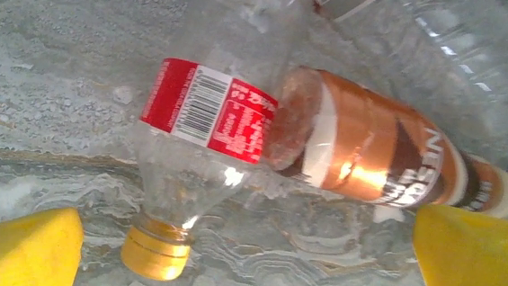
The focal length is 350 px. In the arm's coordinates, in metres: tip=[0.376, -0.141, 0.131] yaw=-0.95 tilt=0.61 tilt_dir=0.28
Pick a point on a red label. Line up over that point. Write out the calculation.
Red label: pixel (207, 107)
Spot straight below the gripper: (213, 193)
Gap right in the picture ≈ -0.005 m
Gap up in the picture ≈ 0.037 m
Picture right, in the arm's axes = (cos(yaw), sin(yaw)) = (cos(-0.95), sin(-0.95)) = (0.582, -0.813)
Picture up, in the arm's axes = (-sin(yaw), cos(yaw)) = (0.813, 0.582)
Move = gap right × picture right + gap up × picture up = -0.005 × (0.582, -0.813) + 0.037 × (0.813, 0.582) = (0.027, 0.026) m
Target = tip + move = (0.376, -0.141) + (0.027, 0.026) = (0.403, -0.115) m
Length of the move = √(0.027² + 0.026²) = 0.037 m
Lined up before moving (within 0.02 m)? 0.037 ≥ 0.02, so no
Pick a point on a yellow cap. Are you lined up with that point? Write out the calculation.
Yellow cap: pixel (155, 259)
Spot straight below the gripper: (213, 193)
Gap right in the picture ≈ -0.024 m
Gap up in the picture ≈ -0.028 m
Picture right, in the arm's axes = (cos(yaw), sin(yaw)) = (cos(-0.95), sin(-0.95)) = (0.582, -0.813)
Picture up, in the arm's axes = (-sin(yaw), cos(yaw)) = (0.813, 0.582)
Move = gap right × picture right + gap up × picture up = -0.024 × (0.582, -0.813) + (-0.028) × (0.813, 0.582) = (-0.037, 0.003) m
Target = tip + move = (0.376, -0.141) + (-0.037, 0.003) = (0.339, -0.138) m
Length of the move = √((-0.037)² + 0.003²) = 0.037 m
Lined up (within 0.02 m)? 0.037 ≥ 0.02, so no
